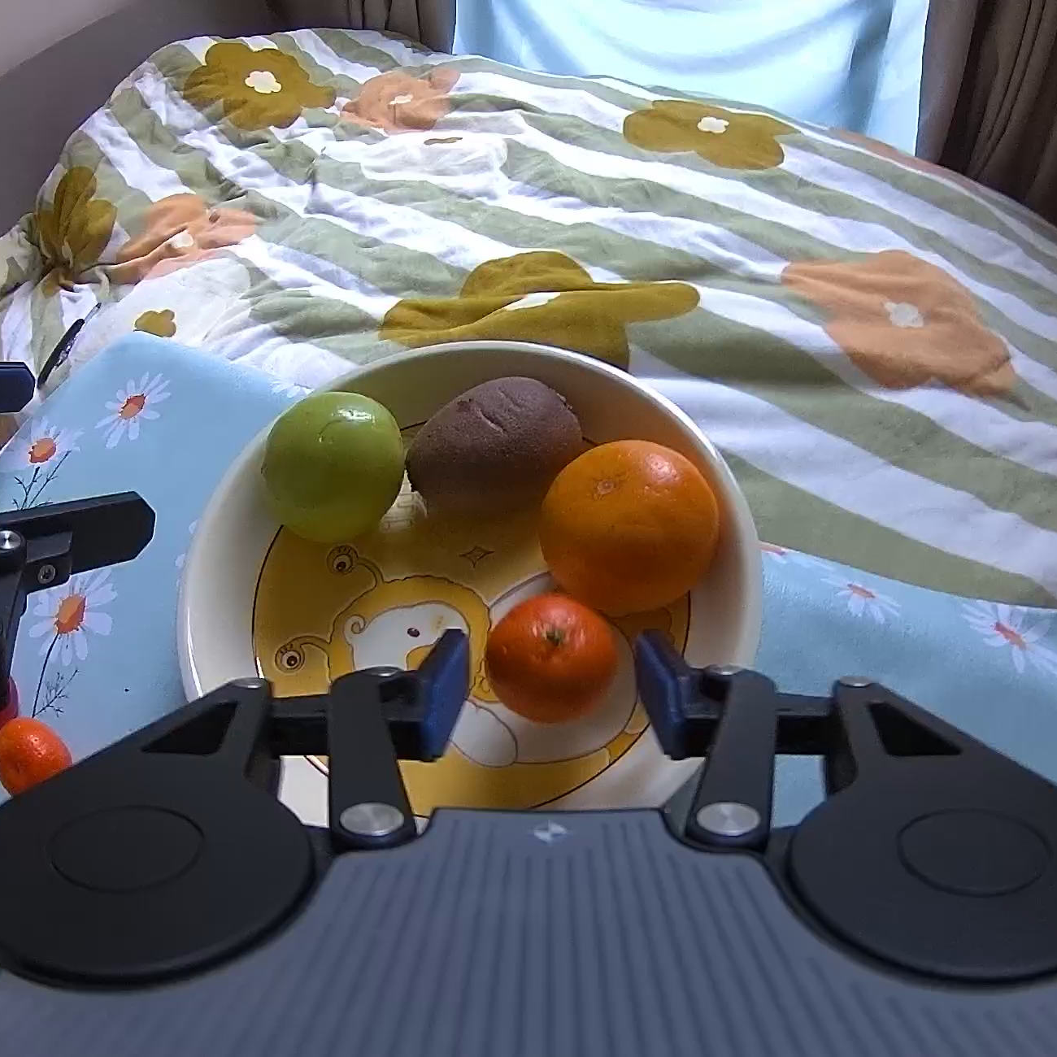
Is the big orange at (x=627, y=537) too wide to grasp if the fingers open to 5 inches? no
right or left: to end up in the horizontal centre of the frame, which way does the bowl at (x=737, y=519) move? left
